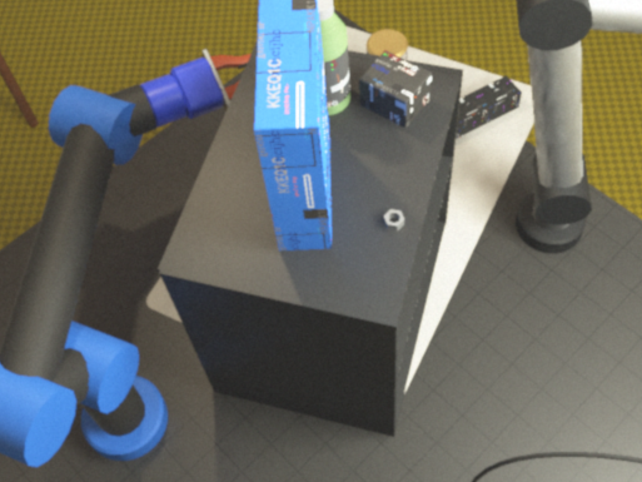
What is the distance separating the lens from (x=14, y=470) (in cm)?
115.9

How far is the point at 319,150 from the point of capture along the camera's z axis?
0.762 m

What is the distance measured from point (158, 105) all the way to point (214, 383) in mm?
379

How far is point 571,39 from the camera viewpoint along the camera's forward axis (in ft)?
2.970

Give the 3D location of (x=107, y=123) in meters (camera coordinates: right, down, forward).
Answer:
(-0.271, -0.149, 1.092)

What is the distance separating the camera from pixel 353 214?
92.9 centimetres

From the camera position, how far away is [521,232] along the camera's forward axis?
1276 mm

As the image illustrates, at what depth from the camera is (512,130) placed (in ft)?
4.578

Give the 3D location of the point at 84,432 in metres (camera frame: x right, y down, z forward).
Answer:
(-0.312, 0.252, 1.145)

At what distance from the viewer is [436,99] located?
39.53 inches

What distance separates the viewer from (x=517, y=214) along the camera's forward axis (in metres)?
1.284

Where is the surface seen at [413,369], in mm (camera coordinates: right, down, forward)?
(128, 178, 1193)

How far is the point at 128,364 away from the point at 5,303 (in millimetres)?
372

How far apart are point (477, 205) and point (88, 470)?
67.9 centimetres

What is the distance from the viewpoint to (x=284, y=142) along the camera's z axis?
29.55 inches

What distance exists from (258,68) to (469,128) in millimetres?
686
